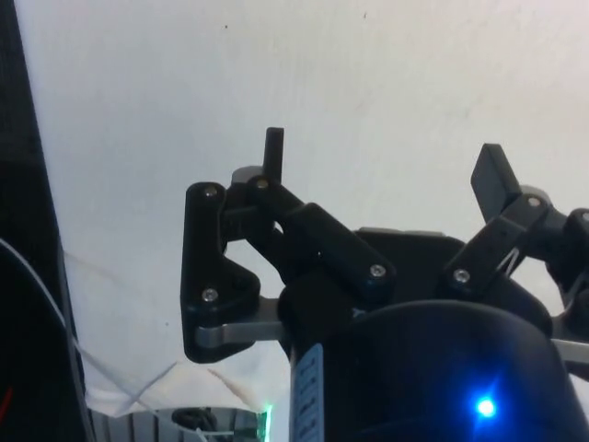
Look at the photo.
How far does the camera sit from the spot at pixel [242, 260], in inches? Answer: It's roughly 25.7 in from the lens.
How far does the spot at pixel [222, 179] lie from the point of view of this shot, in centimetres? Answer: Roughly 58.1 cm from the viewpoint.
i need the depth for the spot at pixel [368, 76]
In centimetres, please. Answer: About 50.2 cm.
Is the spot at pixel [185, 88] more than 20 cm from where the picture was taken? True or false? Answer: true
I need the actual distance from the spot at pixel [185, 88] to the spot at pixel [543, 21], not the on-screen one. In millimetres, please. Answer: Somewhere around 312 mm.
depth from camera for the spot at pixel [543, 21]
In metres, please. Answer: Somewhere near 0.463 m.
